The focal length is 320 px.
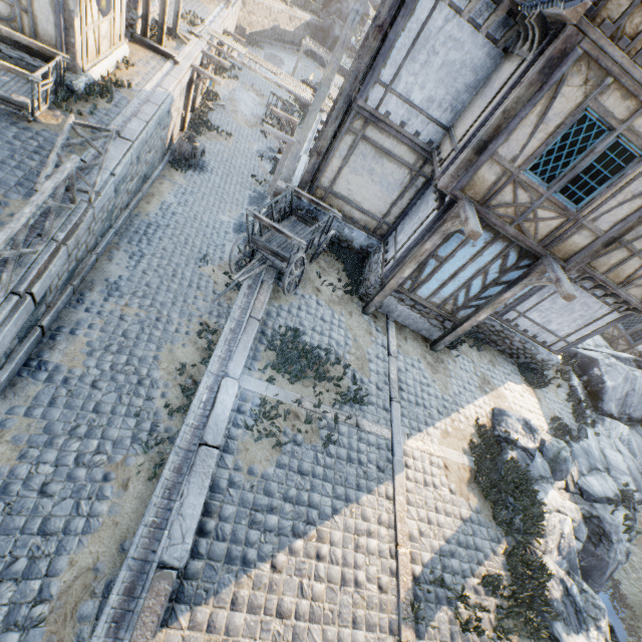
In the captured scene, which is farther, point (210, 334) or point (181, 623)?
point (210, 334)

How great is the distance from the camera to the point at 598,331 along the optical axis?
11.1 meters

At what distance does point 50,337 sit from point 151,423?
2.87m

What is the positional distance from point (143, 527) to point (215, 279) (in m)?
7.48

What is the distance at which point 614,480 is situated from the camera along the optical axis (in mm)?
10359

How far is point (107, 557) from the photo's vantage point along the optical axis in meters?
4.77

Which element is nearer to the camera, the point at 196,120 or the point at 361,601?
the point at 361,601

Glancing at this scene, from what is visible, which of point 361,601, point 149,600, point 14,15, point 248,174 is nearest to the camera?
point 149,600

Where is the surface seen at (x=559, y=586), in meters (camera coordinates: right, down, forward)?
(5.26, 5.86, 7.09)

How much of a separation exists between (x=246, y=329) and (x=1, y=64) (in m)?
8.08

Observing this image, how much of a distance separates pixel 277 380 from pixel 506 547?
6225 mm

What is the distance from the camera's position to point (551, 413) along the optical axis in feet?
37.7

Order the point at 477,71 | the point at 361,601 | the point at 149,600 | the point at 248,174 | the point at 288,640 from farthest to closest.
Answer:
the point at 248,174
the point at 477,71
the point at 361,601
the point at 288,640
the point at 149,600

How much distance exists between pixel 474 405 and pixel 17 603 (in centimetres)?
1027

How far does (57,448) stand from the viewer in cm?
543

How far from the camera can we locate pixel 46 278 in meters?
6.05

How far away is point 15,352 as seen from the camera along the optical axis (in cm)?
592

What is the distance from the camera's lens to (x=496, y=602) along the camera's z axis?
6387 mm

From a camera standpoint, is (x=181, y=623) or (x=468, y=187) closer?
(x=181, y=623)

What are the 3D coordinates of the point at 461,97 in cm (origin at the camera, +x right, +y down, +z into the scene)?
(345, -547, 786)

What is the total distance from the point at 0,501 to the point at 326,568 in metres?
5.04

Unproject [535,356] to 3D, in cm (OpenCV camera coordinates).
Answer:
(814, 135, 1220)

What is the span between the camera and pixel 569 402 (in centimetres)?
1260
